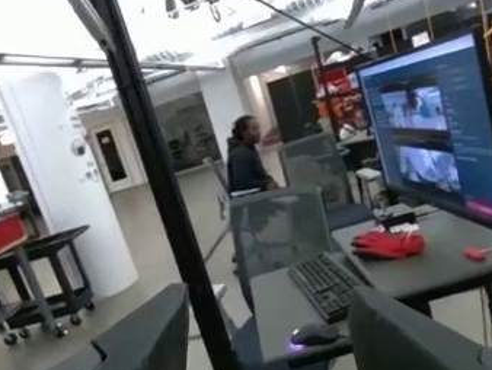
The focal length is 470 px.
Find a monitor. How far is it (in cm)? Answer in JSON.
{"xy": [427, 85], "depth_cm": 109.5}
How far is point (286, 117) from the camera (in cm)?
543.9
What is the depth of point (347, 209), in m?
3.130
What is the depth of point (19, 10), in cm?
387.4
